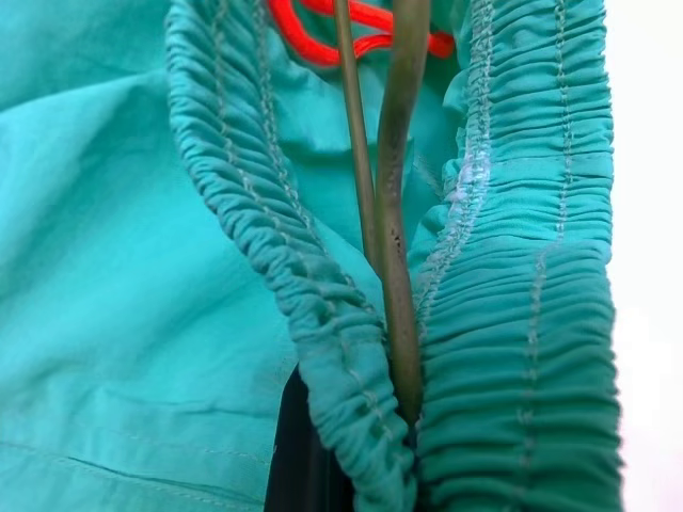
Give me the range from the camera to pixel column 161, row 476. The camera is 10.8 centimeters from pixel column 161, row 476.
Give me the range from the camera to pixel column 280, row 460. The camera is 6.1 centimeters from pixel column 280, row 460.
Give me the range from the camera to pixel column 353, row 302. The camera is 6.9 centimeters from pixel column 353, row 302.
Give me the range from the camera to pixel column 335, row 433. The camera is 6.0 centimeters from pixel column 335, row 433.
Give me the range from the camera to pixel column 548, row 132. The camera is 10.2 centimeters from pixel column 548, row 132.
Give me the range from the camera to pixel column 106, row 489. The camera is 10.8 centimeters from pixel column 106, row 489.
